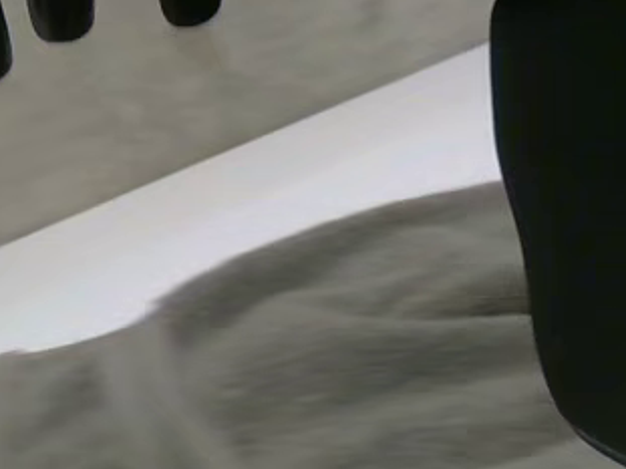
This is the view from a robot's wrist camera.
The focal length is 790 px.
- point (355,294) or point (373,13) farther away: point (373,13)
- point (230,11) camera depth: 73.0 cm
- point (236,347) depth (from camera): 33.3 cm
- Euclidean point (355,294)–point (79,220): 39.2 cm
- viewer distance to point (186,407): 31.2 cm
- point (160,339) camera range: 36.1 cm
